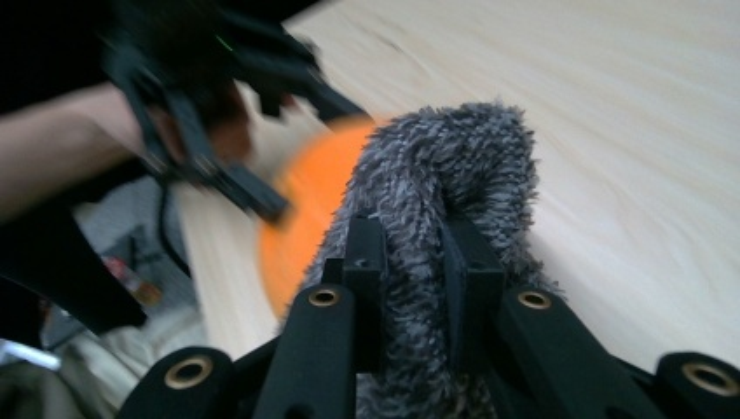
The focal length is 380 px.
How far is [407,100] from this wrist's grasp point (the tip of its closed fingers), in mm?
247

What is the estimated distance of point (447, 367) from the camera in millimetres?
78

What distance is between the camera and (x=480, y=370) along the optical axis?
75 millimetres

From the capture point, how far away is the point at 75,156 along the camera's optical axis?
0.298 m

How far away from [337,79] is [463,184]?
1.078 ft

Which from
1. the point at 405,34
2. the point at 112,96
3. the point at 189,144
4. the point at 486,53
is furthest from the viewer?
the point at 405,34

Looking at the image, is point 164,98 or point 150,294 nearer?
point 164,98

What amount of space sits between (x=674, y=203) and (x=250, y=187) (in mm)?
225

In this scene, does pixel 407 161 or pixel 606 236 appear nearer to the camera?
pixel 407 161

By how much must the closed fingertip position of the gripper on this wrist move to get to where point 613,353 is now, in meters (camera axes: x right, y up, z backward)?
(0.103, -0.059, -0.060)

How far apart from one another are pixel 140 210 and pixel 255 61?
61.05 inches

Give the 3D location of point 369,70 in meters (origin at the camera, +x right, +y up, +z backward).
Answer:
(-0.001, 0.141, -0.385)

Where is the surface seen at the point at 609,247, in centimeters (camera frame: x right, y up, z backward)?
(12.9, -2.0, -20.3)

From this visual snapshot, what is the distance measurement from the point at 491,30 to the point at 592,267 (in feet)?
0.868

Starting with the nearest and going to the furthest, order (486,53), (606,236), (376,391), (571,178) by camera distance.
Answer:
(376,391) → (606,236) → (571,178) → (486,53)

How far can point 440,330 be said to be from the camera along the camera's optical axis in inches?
3.14

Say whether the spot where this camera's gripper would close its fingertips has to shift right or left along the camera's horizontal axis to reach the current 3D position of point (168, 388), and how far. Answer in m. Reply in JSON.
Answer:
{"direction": "left", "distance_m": 0.037}

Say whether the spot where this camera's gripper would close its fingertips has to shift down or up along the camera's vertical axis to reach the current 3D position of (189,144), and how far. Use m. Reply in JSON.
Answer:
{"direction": "up", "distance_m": 0.038}

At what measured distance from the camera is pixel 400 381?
77 mm

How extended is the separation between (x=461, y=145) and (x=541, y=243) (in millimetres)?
149

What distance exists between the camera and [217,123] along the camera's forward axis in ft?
0.783

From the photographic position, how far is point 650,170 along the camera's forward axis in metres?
0.224

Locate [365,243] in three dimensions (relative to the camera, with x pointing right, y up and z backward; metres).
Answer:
(-0.001, -0.007, -0.080)

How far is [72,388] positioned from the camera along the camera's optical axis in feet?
1.055

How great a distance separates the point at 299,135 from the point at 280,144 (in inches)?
0.78

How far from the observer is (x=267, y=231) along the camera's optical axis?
174 mm

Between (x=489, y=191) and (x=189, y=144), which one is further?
(x=189, y=144)
